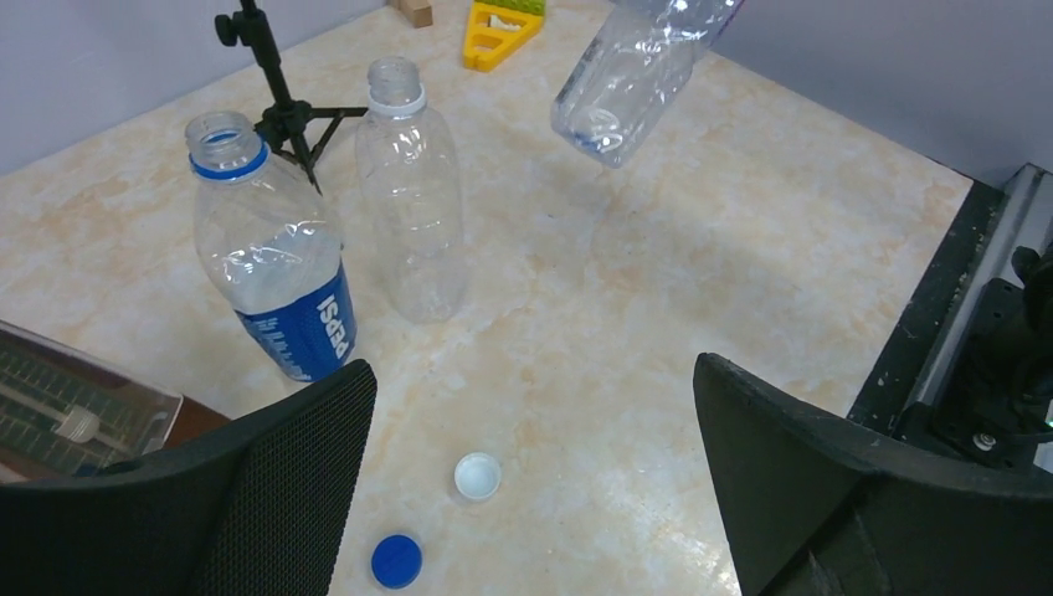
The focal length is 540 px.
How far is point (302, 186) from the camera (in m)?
0.259
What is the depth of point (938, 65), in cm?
60.0
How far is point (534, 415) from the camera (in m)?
0.402
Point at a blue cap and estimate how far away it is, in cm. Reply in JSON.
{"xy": [396, 555], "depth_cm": 33.1}
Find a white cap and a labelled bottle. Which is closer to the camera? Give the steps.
White cap: pixel (477, 472), depth ≈ 36.9 cm
Labelled bottle: pixel (268, 239), depth ≈ 25.1 cm
Compare the depths: 25.1 < 36.9
Closer: labelled bottle
